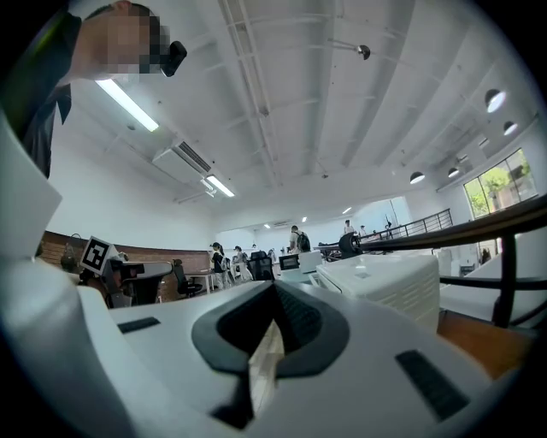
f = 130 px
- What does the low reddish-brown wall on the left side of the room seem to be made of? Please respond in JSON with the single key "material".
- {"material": "brick"}
- Need to know if the spot at 380,287 is further from the camera than pixel 197,260.
- No
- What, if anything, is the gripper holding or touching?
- The gripper does not clearly appear to be holding any object.
- Estimate the camera's range to pixel 279,106. (in centimeters)
- 195cm
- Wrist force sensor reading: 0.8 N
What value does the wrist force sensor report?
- The wrist force sensor reports 0.8 N.
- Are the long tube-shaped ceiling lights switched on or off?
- The long ceiling lights are switched on.
- Of pixel 347,266 and pixel 362,129, which lies nearer to the camera?
- Pixel 347,266
